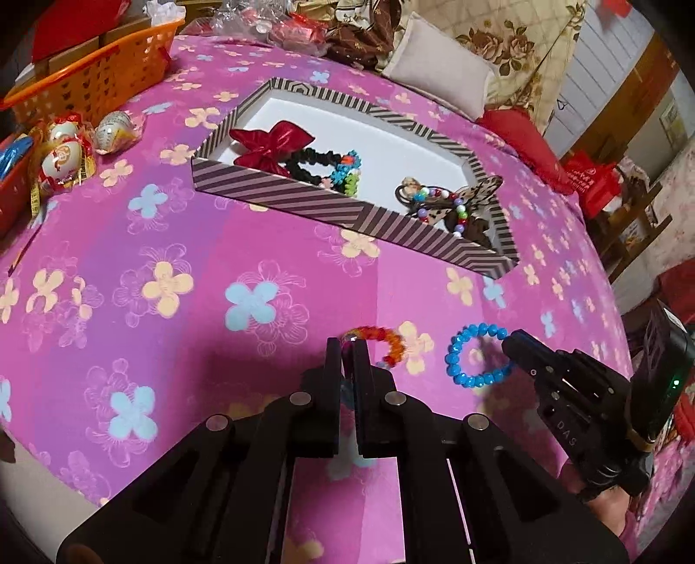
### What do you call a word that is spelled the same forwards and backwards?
A palindrome

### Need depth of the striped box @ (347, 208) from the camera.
~20.4cm

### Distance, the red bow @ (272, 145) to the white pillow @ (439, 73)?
~84.6cm

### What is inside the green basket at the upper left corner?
The basket is orange, not green.

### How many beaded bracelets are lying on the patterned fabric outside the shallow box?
There are two bracelets outside the box.

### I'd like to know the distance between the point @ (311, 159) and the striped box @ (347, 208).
~9.0cm

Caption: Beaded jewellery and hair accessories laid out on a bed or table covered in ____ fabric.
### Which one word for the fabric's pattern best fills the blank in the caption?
Floral

